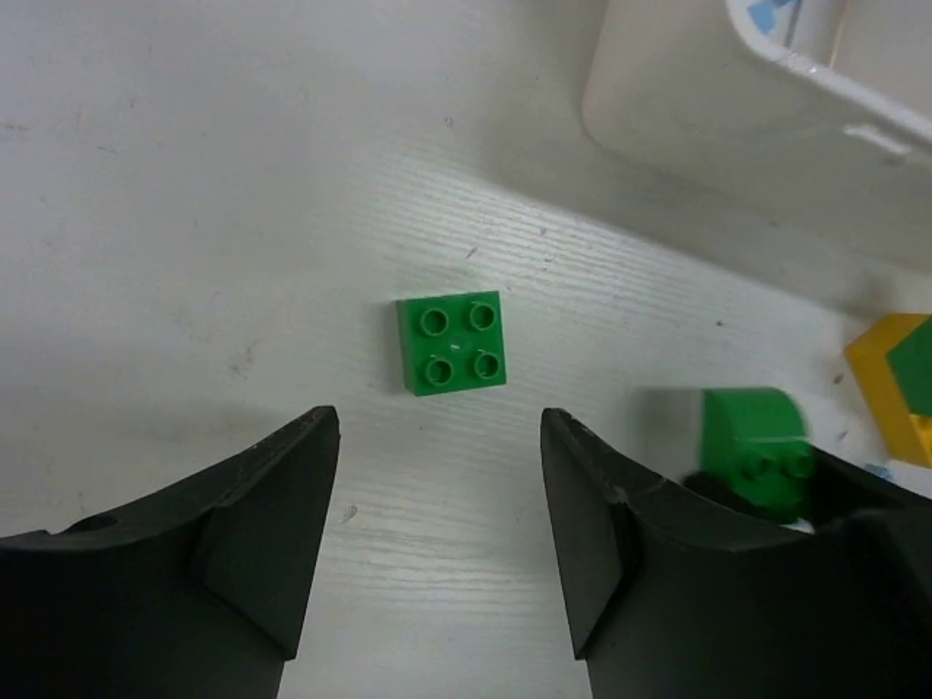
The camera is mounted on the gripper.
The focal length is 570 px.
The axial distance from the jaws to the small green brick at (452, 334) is 0.039 m.
